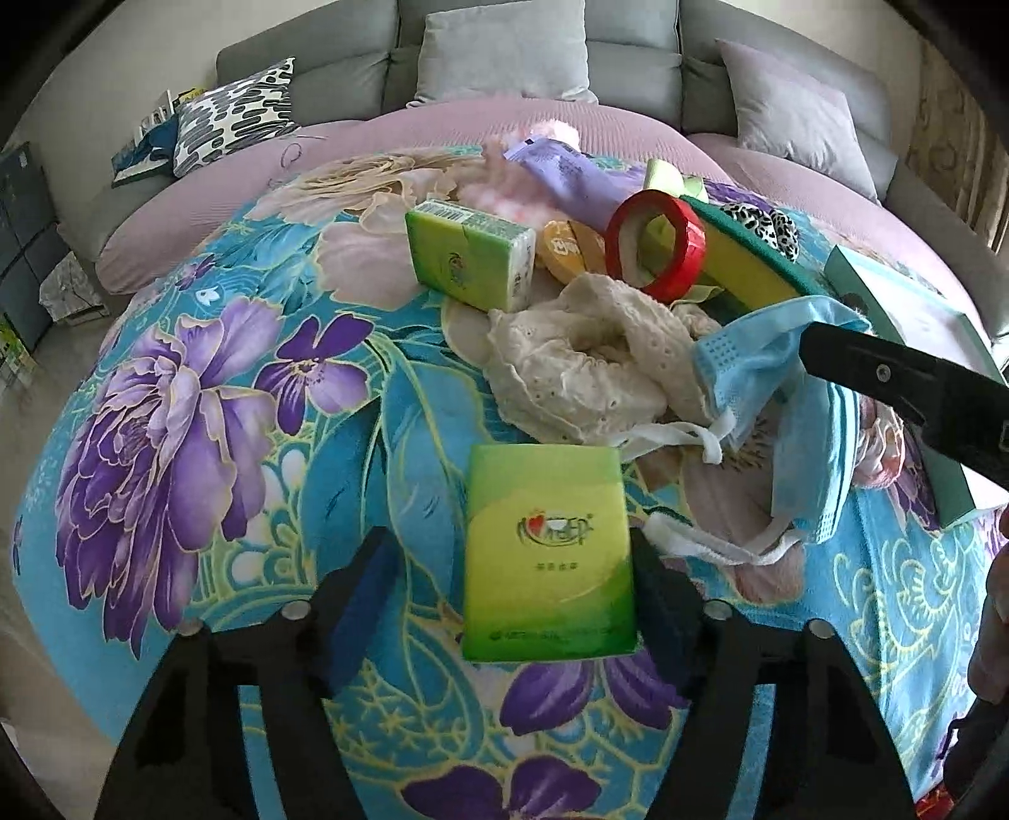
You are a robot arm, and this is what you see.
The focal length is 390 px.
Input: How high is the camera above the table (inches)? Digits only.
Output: 4.7
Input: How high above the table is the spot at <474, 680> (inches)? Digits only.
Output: 0.0
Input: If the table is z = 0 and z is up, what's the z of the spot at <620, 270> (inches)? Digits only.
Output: 0.8
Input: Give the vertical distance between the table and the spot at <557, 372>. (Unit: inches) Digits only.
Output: 0.9
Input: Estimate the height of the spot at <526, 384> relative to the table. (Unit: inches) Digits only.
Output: 0.7
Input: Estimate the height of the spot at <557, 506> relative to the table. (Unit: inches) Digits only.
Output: 0.8
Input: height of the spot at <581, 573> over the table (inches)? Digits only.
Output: 0.8
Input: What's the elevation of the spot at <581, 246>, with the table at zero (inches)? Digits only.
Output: 0.9
